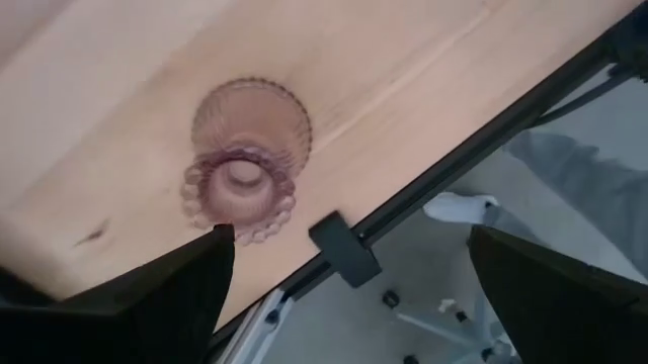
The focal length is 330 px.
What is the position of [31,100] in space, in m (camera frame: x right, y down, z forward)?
(-0.151, -0.044, 0.167)

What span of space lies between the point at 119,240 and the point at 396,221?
182 mm

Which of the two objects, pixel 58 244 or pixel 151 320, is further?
pixel 58 244

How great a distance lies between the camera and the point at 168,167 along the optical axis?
7.54 inches

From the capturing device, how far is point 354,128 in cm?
20.0

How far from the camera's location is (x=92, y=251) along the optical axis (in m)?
0.205

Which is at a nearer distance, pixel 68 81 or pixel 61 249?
pixel 68 81

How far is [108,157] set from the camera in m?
0.184

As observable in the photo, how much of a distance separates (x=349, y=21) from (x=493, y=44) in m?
0.088

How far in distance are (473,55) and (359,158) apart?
0.297 feet

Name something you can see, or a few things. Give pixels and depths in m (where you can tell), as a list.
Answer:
- pink ribbed holder [243,187]
- clamp [344,248]: 0.225 m

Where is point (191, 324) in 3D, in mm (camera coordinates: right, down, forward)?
(-32, 33, 78)

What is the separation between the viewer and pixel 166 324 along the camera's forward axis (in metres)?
0.068

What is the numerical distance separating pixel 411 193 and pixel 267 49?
0.426 feet

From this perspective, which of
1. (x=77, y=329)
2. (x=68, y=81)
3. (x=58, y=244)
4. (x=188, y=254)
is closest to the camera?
(x=77, y=329)

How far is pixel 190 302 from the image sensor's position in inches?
3.05

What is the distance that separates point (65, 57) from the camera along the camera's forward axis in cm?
16.1

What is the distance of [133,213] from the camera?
19.9 cm
